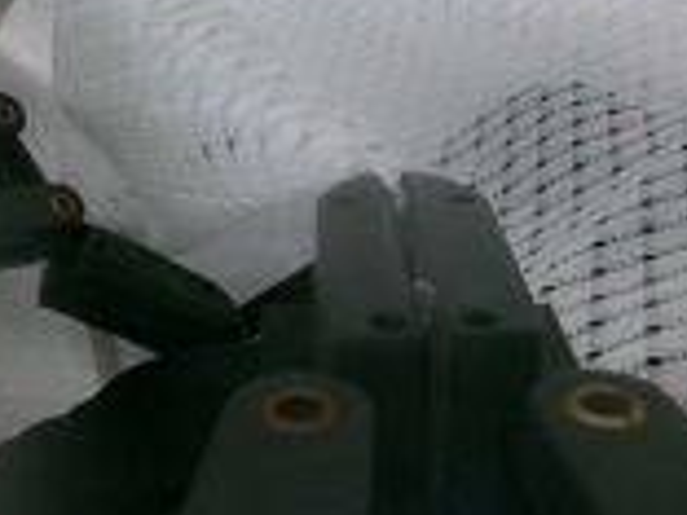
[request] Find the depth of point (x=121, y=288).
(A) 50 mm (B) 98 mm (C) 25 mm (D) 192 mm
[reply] (D)
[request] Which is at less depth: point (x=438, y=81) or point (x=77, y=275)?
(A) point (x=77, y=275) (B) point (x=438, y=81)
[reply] (A)
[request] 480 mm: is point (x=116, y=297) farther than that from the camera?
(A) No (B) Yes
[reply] (A)
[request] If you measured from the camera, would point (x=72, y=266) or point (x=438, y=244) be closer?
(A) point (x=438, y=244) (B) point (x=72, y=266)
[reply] (A)
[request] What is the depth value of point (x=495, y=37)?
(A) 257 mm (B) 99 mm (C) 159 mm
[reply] (A)
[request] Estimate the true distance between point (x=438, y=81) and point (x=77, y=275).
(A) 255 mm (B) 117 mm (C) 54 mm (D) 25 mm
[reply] (B)
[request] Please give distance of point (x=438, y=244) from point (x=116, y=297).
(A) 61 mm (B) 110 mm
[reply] (B)
